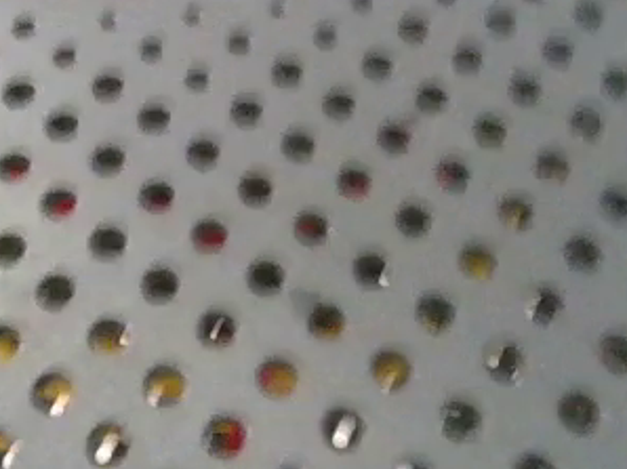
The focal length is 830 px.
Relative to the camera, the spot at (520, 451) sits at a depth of 7.2 centimeters.
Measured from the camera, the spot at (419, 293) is 7.8 centimeters away.
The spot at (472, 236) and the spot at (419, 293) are 0.8 centimeters apart.
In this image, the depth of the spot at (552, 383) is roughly 7.5 centimeters.
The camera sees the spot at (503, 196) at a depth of 8.4 centimeters.
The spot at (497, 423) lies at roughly 7.3 centimeters from the camera.
